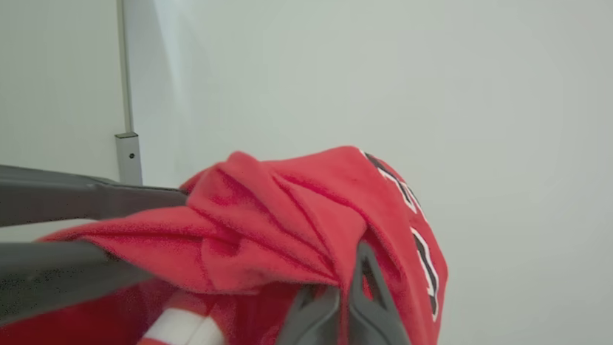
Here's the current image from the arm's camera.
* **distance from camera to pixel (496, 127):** 16.2in
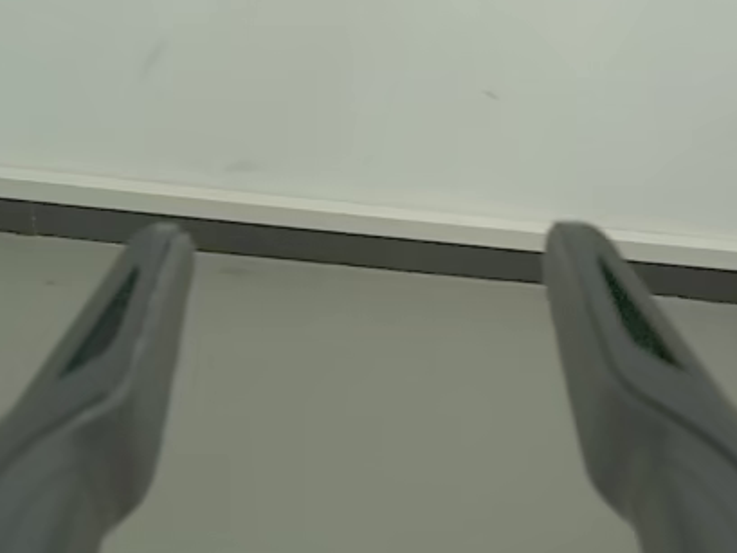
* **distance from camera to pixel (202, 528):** 24.6in
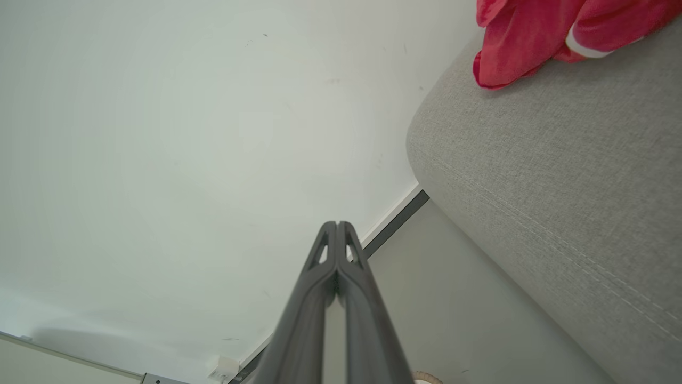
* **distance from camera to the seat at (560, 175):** 7.3in
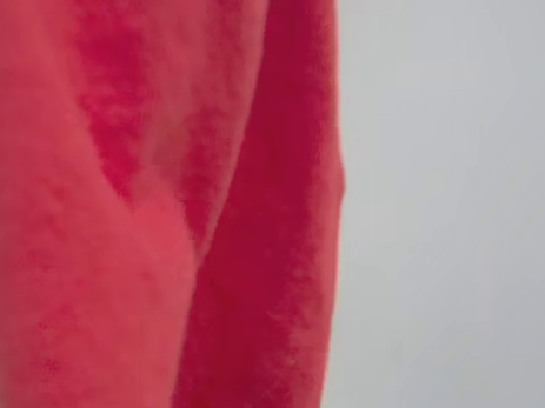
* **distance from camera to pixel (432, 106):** 24.9in
